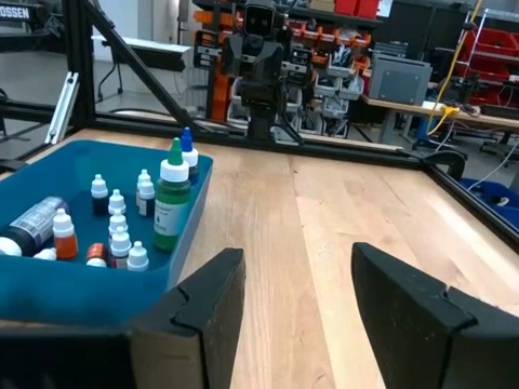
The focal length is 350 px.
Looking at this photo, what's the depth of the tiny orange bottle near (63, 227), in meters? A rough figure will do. 0.31m from the camera.
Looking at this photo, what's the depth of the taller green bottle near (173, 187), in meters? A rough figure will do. 0.34m from the camera.
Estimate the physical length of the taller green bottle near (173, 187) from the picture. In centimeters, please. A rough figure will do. I make the taller green bottle near (173, 187) about 12cm.
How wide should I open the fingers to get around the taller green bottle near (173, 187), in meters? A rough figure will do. 0.03m
